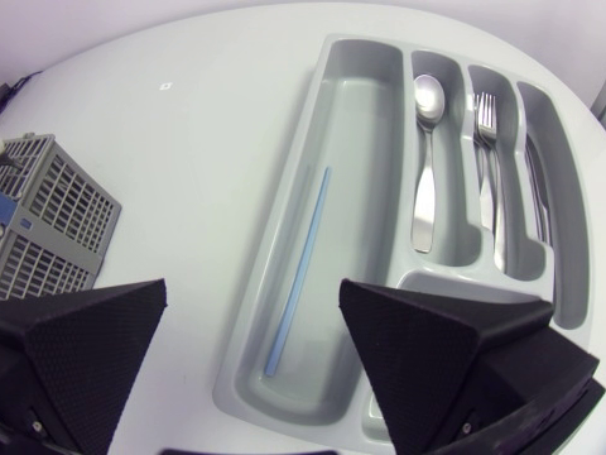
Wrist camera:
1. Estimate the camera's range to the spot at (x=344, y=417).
Roughly 0.144 meters.
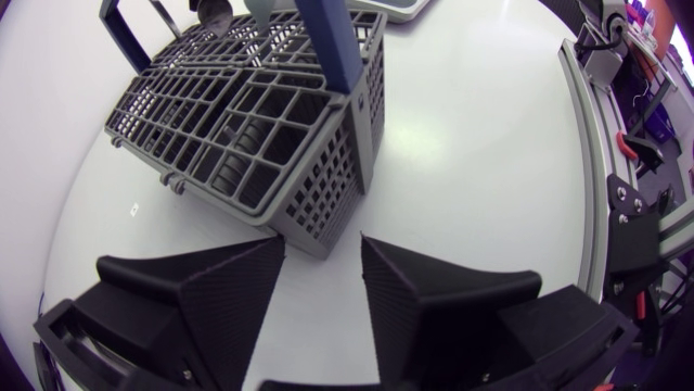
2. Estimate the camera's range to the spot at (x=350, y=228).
Roughly 0.198 meters.
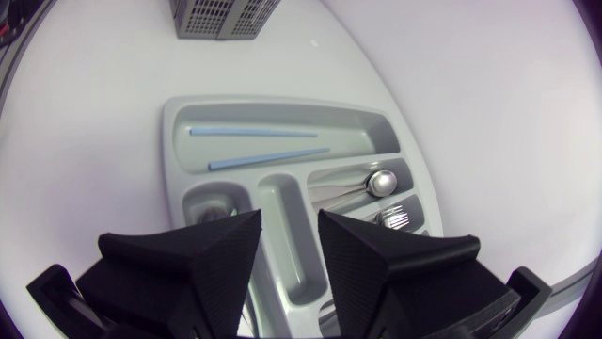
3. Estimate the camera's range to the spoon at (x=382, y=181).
Roughly 0.328 meters.
